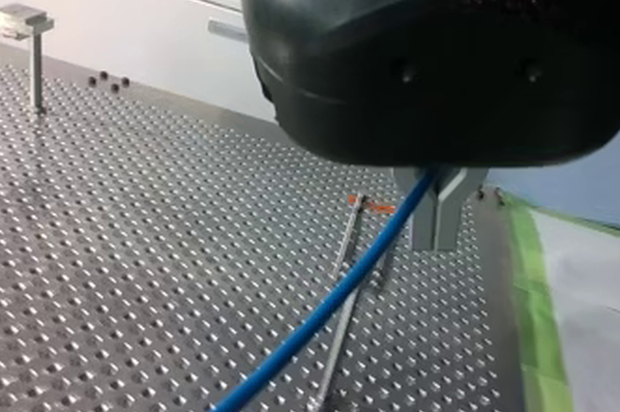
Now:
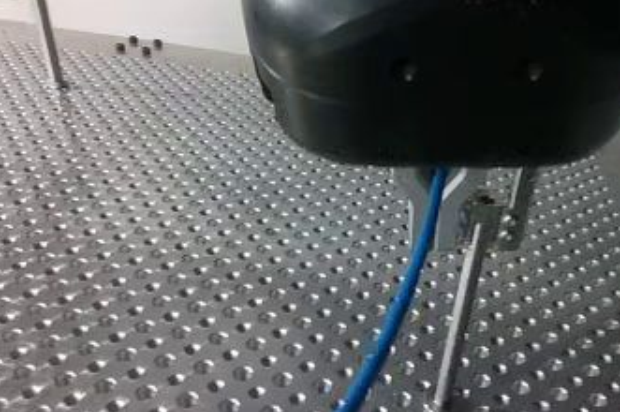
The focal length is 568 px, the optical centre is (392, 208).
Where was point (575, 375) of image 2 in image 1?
[422, 389]
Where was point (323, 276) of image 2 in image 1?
[249, 299]
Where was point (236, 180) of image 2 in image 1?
[186, 214]
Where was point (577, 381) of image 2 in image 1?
[423, 393]
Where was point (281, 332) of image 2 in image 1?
[213, 337]
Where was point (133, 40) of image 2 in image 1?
[104, 75]
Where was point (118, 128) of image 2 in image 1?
[89, 156]
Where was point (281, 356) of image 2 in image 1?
[211, 355]
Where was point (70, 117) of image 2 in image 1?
[47, 141]
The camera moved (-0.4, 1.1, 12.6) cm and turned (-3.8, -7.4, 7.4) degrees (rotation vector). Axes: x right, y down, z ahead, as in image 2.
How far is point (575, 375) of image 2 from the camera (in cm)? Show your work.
Same point in image 1: (422, 389)
Lens distortion: small
Without the rotation = (422, 389) rotated by (3.8, 7.4, -7.4) degrees = (516, 341)
Disparity in x = 516 - 575 = -59 px
Pixels from centre = 516 - 392 = 124 px
Depth = (focal length · move right - pixels from centre · move ahead) / disparity = (568 · (-0.4) - 124 · 12.6) / (-59) = (-227.2 - 1562.4) / (-59) = -1789.6 / (-59) = 30.3 cm
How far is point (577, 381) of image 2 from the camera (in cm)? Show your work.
Same point in image 1: (423, 393)
Lens distortion: small
Without the rotation = (423, 393) rotated by (3.8, 7.4, -7.4) degrees = (517, 345)
Disparity in x = 517 - 577 = -60 px
Pixels from centre = 517 - 392 = 125 px
Depth = (focal length · move right - pixels from centre · move ahead) / disparity = (568 · (-0.4) - 125 · 12.6) / (-60) = (-227.2 - 1575) / (-60) = -1802.2 / (-60) = 30.0 cm
